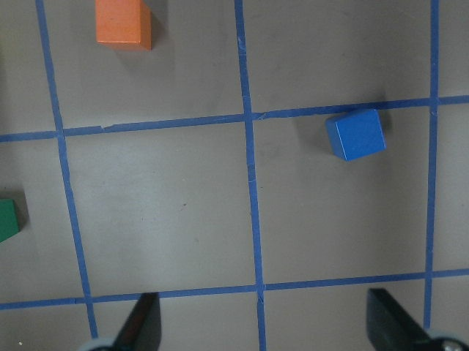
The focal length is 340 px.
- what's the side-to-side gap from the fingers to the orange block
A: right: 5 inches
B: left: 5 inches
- B: left: 5 inches
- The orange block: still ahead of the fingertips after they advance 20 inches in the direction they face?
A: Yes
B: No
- B: No
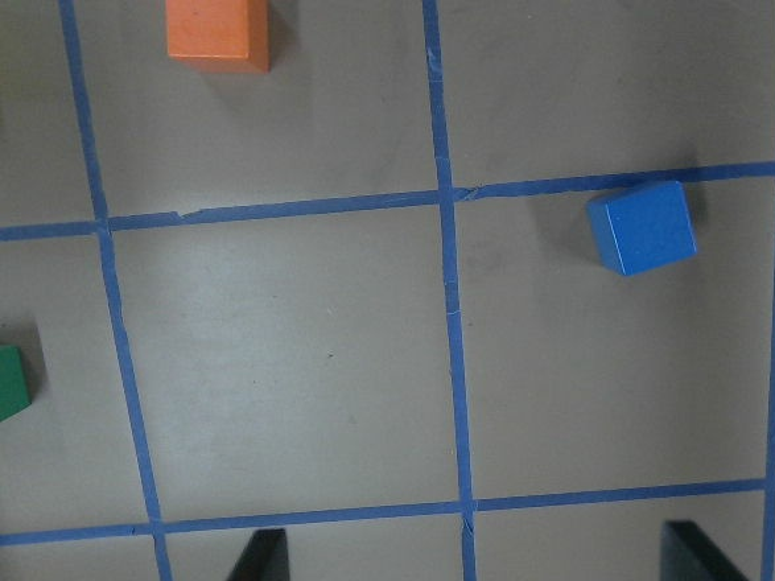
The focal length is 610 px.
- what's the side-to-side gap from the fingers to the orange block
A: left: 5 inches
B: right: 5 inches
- A: left: 5 inches
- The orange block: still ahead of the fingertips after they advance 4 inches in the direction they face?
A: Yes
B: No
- A: Yes
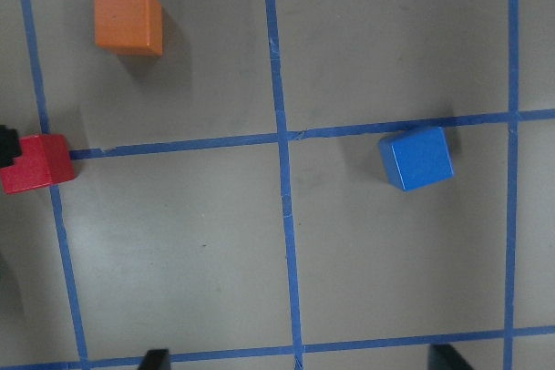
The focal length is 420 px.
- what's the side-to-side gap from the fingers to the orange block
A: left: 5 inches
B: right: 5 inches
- A: left: 5 inches
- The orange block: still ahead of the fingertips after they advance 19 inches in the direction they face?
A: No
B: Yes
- A: No
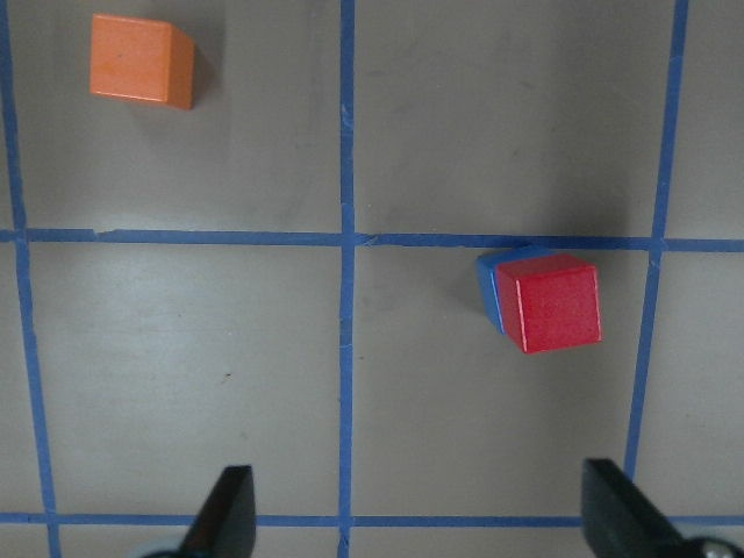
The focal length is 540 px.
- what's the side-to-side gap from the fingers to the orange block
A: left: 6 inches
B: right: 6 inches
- A: left: 6 inches
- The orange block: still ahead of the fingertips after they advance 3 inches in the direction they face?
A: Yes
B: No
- A: Yes
